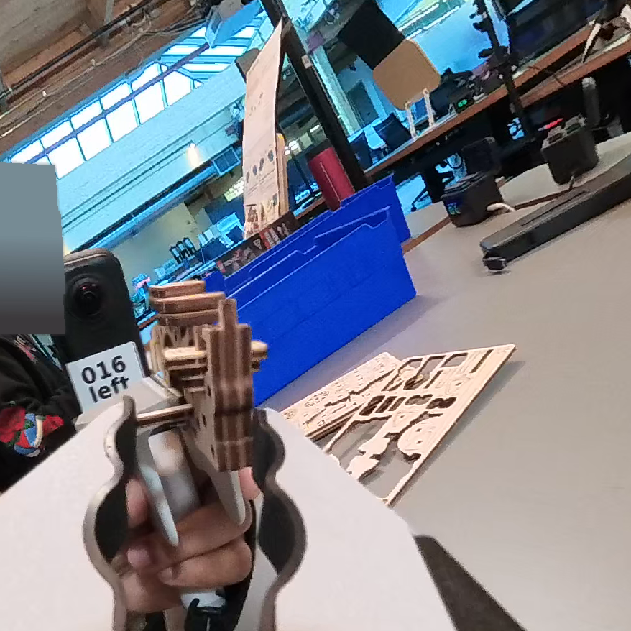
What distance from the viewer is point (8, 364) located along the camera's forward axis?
101.2cm

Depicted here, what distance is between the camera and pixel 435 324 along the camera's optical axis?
597 mm

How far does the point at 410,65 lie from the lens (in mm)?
2992

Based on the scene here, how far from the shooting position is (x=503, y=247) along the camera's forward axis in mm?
649

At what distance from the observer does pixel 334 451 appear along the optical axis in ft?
1.418

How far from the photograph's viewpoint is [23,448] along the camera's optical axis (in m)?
1.044

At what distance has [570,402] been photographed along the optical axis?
345 millimetres

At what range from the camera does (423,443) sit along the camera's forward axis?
14.52 inches

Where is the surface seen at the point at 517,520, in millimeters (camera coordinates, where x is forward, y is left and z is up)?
(268, -89, -95)

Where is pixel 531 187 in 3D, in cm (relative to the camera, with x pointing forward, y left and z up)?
(93.3, -27.7, 14.8)

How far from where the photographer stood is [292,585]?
0.252 ft
